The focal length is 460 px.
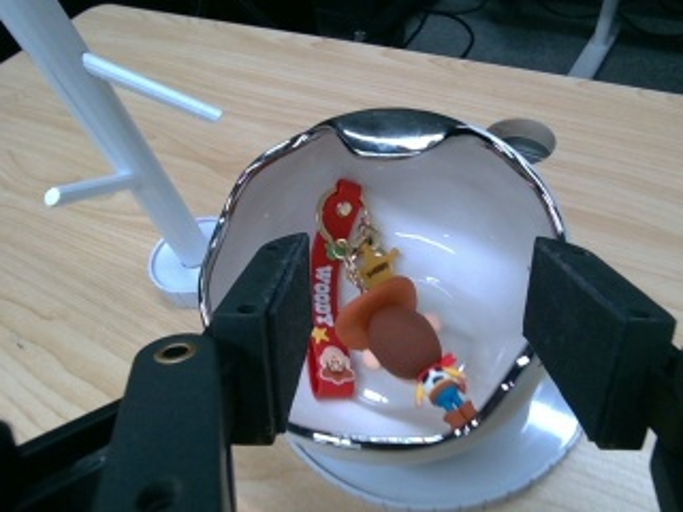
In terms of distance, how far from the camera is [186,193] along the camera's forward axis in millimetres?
347

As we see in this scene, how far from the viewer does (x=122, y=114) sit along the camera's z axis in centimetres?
20.9

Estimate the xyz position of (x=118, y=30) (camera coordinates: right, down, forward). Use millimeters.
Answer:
(-245, -249, 531)

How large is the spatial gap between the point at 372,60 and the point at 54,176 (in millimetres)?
279

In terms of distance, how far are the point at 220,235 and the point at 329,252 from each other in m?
0.061

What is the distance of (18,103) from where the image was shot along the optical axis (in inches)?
18.55

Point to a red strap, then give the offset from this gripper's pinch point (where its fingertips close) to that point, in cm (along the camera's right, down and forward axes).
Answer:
(327, 304), offset (-2.5, 1.5, 11.4)

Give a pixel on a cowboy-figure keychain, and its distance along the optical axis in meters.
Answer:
[406,340], 0.181 meters

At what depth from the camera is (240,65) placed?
0.441 m

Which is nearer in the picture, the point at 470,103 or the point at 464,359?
the point at 464,359

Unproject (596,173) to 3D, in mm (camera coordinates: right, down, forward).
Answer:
(163, -53, 282)

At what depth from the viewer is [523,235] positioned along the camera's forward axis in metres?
0.172

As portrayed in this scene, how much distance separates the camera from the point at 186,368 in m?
0.067

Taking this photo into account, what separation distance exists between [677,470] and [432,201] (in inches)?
6.32

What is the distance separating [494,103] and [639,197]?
0.128 m

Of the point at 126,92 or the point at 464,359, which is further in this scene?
the point at 126,92

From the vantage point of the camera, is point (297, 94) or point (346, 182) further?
point (297, 94)

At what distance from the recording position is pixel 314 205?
0.220 m

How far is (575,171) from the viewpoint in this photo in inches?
11.28
